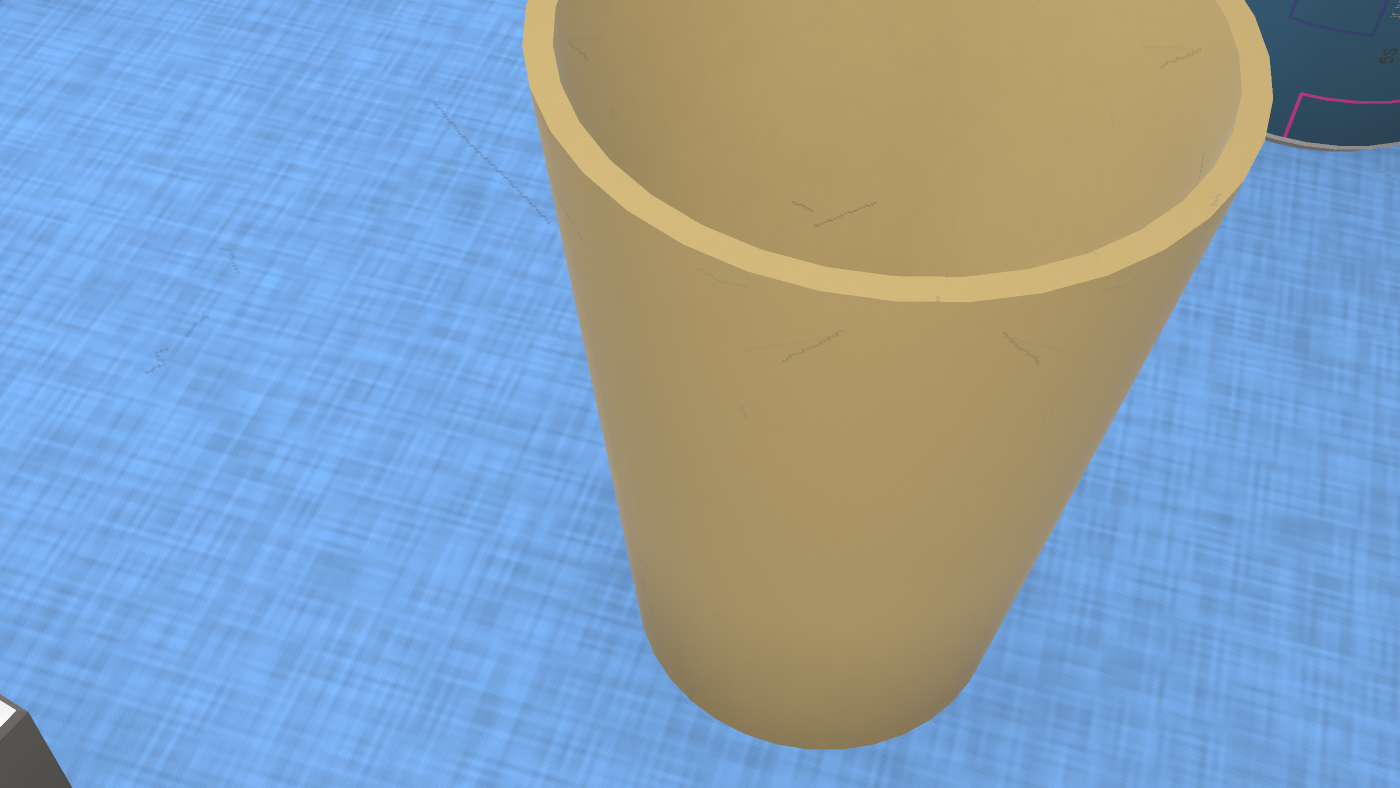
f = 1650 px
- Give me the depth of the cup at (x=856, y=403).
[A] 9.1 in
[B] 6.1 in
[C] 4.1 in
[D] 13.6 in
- [B]
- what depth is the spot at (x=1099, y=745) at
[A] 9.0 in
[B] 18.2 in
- [A]
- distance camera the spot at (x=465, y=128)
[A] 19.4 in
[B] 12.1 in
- [B]
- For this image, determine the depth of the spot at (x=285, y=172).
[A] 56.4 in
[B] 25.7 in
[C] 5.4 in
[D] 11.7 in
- [D]
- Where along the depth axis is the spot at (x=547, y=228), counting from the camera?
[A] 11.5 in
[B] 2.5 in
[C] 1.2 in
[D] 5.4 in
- [A]
